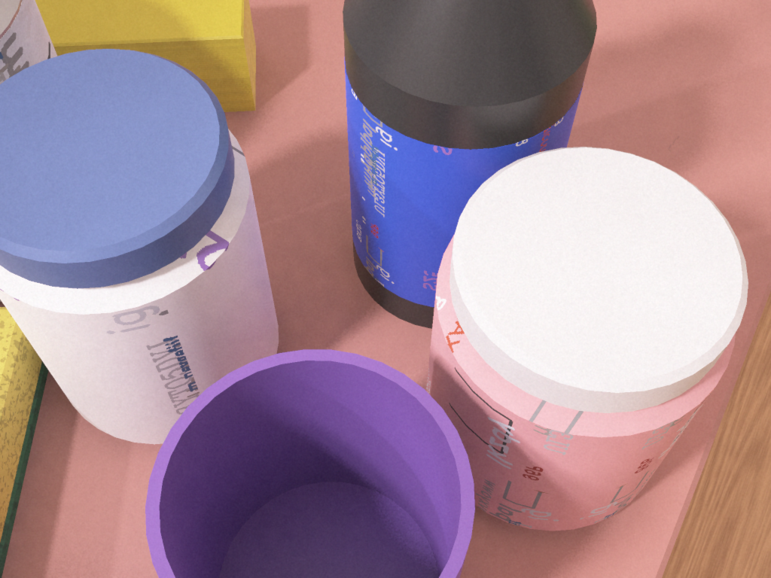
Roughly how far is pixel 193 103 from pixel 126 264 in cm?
4.6

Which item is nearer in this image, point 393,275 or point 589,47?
point 589,47

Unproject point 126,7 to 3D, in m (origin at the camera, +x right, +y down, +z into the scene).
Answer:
(-0.098, -0.107, 0.348)

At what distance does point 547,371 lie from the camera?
0.204 metres

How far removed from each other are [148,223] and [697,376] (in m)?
0.131

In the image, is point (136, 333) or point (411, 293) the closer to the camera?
point (136, 333)

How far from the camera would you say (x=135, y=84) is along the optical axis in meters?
0.235

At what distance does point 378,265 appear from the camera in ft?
1.003

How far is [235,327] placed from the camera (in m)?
0.261

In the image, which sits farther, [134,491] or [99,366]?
[134,491]

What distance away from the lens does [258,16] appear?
1.326ft

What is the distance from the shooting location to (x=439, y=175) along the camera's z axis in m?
0.250

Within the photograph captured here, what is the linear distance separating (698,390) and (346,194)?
17.1cm

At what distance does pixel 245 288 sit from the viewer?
0.256 meters

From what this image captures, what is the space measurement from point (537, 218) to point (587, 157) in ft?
0.079

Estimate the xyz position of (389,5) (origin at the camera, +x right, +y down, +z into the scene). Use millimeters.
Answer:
(1, -69, 225)

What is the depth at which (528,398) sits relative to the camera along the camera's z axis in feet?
0.714

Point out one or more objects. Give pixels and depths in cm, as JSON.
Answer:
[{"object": "jar", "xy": [129, 236], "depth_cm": 21.0}]
